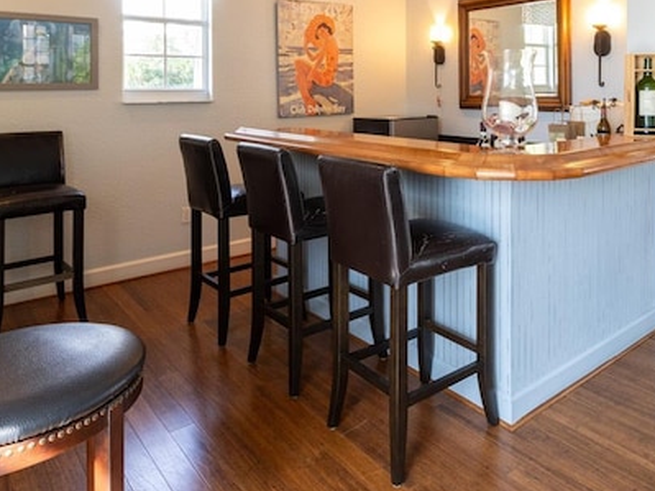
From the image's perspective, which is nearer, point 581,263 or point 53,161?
point 581,263

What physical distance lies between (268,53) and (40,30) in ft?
5.20

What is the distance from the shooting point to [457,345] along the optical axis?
2.41 metres

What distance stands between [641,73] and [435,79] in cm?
273

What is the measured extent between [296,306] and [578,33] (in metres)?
3.21

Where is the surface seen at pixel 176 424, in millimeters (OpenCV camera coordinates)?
(-564, 674, 2392)

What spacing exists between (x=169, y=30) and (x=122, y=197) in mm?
1214

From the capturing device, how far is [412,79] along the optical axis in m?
5.64

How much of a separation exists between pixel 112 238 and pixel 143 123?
81cm

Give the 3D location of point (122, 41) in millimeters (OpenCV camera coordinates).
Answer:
(-1339, -1342, 4053)

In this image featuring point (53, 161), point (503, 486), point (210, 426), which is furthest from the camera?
point (53, 161)

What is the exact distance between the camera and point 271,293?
3541mm

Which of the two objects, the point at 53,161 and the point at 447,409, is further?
the point at 53,161

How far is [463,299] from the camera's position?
234cm

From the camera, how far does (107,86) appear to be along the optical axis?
4.04 metres

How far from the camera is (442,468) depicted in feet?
6.56

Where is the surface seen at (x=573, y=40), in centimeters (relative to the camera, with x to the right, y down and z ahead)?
(183, -153, 431)

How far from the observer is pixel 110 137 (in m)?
4.11

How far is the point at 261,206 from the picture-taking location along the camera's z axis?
2.60m

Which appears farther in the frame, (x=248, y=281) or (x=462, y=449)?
(x=248, y=281)

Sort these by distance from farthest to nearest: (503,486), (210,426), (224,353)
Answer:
(224,353), (210,426), (503,486)

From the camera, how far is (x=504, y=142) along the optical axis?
7.32 ft

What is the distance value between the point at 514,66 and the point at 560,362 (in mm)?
1191
